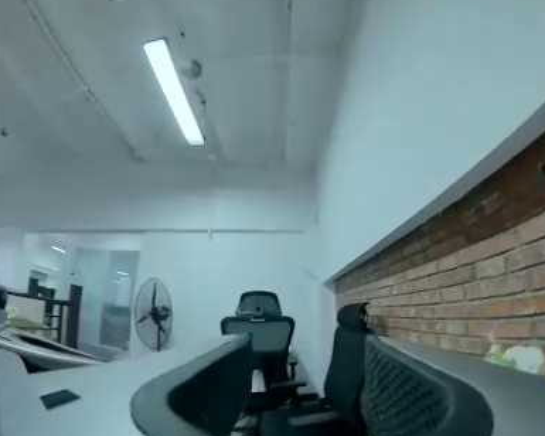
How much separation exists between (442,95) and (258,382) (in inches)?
69.43

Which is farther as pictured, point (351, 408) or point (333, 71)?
point (333, 71)

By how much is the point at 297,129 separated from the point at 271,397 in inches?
104.09

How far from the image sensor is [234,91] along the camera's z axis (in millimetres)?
2159

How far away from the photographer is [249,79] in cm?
202.2

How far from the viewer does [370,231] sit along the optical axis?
40.85 inches

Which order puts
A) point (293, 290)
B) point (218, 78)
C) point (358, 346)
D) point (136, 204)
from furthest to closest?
point (136, 204) > point (293, 290) > point (218, 78) > point (358, 346)

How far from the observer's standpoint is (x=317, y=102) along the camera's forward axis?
209.9 cm

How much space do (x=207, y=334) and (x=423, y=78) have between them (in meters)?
2.91

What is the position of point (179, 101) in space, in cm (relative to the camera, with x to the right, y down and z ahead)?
(-90.6, -110.2, 188.6)

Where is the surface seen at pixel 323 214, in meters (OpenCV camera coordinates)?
(0.588, -0.046, 2.430)

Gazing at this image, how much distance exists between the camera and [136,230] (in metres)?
3.02

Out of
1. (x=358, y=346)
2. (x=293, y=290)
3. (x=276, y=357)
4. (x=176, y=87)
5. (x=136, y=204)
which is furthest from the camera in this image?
(x=136, y=204)

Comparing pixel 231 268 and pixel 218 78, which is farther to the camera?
pixel 231 268

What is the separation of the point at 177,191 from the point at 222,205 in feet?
2.60

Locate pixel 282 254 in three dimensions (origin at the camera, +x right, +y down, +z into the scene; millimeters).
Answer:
(121, 463, 2719)

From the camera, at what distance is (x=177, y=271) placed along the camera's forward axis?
272.1cm

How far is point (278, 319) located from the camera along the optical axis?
138.5 centimetres

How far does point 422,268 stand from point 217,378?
3.159ft

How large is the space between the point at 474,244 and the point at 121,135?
4.02 meters

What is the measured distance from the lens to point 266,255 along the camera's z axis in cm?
272.5

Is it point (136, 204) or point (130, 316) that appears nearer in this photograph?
point (130, 316)

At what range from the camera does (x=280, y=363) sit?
1.35 metres
